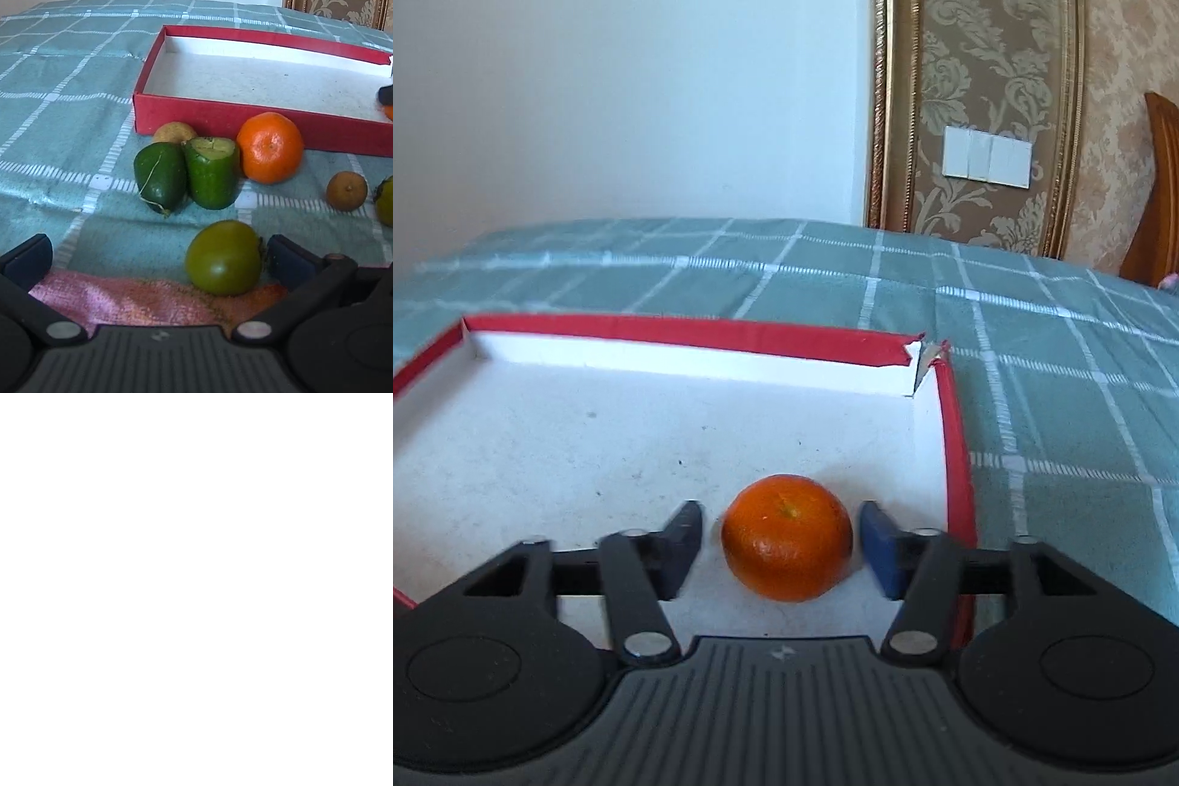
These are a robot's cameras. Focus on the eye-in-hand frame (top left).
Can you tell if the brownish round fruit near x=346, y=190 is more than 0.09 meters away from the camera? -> Yes.
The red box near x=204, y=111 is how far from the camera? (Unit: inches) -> 8.4 inches.
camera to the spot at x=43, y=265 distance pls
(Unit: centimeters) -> 12.6 centimeters.
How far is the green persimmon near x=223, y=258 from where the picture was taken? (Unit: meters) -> 0.133 meters.
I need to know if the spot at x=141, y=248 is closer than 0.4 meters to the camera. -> Yes.
